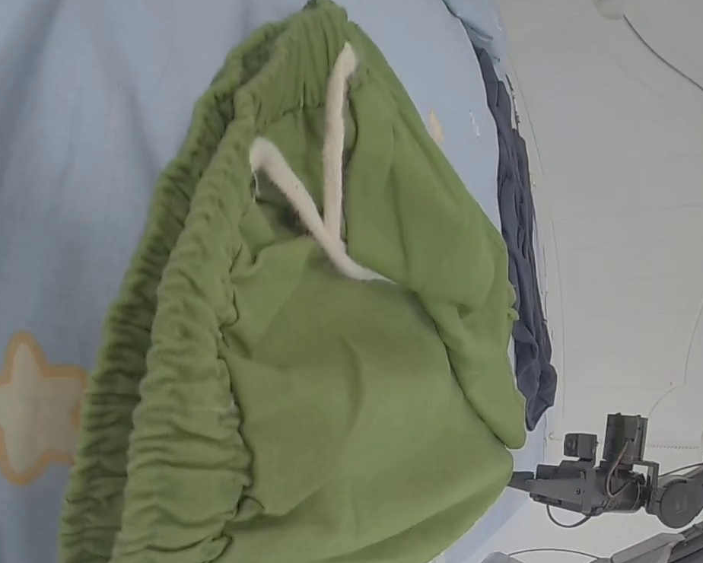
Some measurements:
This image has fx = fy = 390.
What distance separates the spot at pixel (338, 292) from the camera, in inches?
6.7 in
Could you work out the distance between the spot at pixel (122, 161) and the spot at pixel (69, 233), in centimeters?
3.3 cm
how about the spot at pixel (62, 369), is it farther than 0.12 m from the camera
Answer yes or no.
No
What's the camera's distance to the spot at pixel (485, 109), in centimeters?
74.3 cm
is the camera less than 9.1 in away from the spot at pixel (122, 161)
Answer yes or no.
Yes
